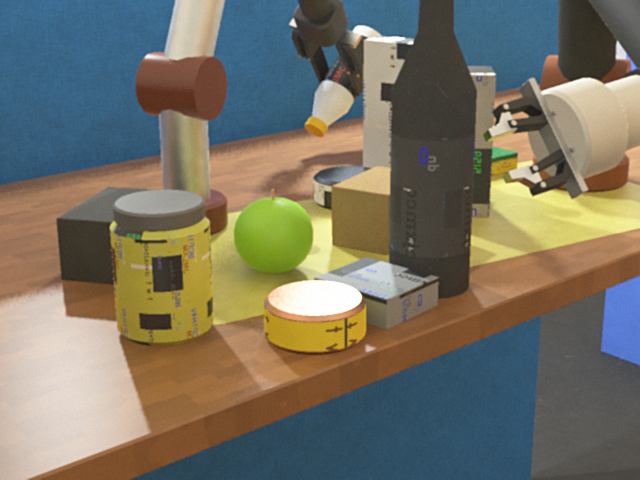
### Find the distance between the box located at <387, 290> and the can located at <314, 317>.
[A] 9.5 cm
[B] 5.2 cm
[A] 9.5 cm

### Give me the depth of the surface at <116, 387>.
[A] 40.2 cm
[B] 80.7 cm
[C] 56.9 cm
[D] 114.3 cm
[B] 80.7 cm

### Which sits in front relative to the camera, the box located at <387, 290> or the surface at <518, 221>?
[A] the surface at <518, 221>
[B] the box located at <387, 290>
[B] the box located at <387, 290>

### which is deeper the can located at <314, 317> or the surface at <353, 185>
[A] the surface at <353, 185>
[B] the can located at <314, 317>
[A] the surface at <353, 185>

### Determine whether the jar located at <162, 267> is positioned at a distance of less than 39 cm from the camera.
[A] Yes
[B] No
[B] No

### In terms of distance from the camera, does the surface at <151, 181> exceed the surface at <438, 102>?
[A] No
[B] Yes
[B] Yes

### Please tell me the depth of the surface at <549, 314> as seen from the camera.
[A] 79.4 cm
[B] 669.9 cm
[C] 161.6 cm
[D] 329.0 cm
[D] 329.0 cm

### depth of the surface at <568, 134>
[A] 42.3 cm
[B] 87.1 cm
[B] 87.1 cm

